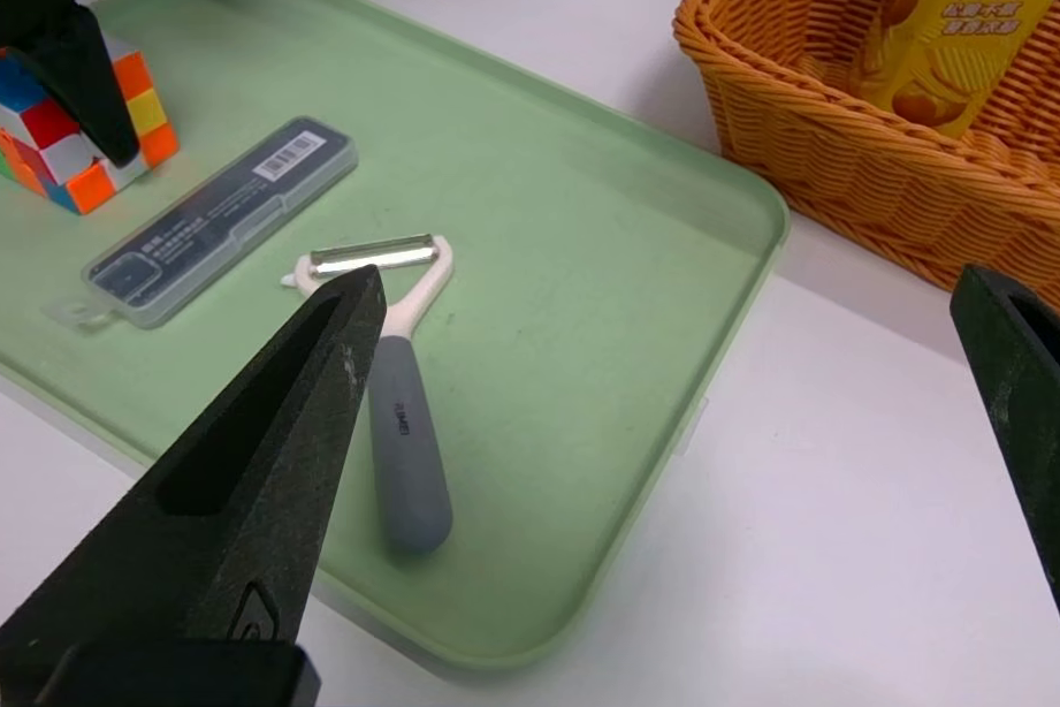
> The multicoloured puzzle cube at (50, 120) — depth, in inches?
Close to 11.4in.
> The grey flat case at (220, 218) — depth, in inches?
Close to 12.3in.
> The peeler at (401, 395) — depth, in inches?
Close to 10.5in.
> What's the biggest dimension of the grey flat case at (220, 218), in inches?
Roughly 4.9in at its longest.
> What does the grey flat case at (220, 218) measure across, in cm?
Roughly 3.7cm.
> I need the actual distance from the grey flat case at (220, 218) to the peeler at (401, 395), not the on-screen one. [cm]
approx 12.1cm
